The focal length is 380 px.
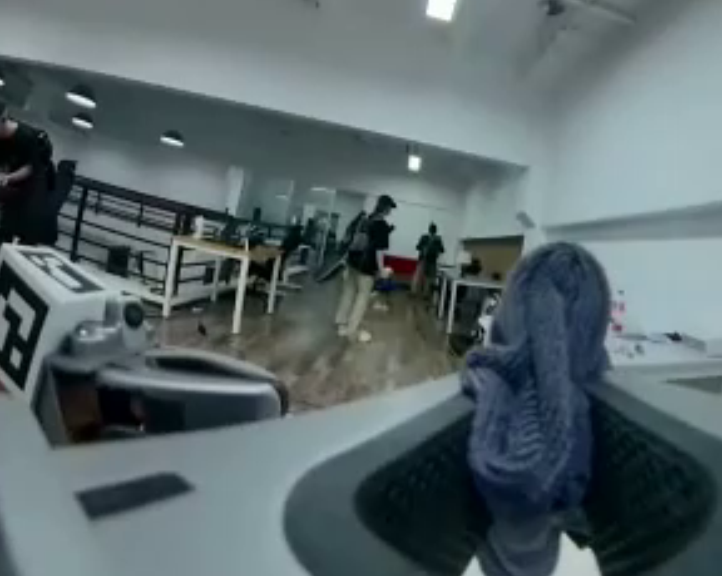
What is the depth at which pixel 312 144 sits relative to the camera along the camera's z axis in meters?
5.628

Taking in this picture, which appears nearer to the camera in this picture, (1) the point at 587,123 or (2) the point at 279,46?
(1) the point at 587,123

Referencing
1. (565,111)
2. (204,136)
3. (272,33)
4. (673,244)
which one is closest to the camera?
(673,244)

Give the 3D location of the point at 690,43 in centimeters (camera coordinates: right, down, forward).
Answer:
(178.2, -137.4, 128.7)

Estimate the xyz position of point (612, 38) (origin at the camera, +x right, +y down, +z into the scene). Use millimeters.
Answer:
(1949, -2068, 2206)

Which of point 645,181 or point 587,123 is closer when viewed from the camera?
point 645,181

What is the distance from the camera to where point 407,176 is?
213.94 inches

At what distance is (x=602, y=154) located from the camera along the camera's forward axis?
7.775ft

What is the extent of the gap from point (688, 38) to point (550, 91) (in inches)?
92.48

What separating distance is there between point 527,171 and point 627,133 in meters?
1.761

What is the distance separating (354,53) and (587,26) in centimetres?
248.0

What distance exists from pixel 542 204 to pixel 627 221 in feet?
5.051

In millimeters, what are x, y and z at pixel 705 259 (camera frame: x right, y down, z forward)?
(1683, -51, 1388)

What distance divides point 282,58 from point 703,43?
157.62 inches

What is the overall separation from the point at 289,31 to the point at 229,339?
10.309ft

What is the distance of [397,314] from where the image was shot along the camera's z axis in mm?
5393

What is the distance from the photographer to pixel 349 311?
176.90 inches

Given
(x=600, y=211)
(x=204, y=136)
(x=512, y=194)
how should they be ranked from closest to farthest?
(x=600, y=211), (x=512, y=194), (x=204, y=136)

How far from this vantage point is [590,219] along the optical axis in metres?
2.546

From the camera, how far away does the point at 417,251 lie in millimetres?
5530

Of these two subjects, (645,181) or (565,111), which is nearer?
(645,181)

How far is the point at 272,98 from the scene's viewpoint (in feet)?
12.970

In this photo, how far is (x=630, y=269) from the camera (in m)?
2.088
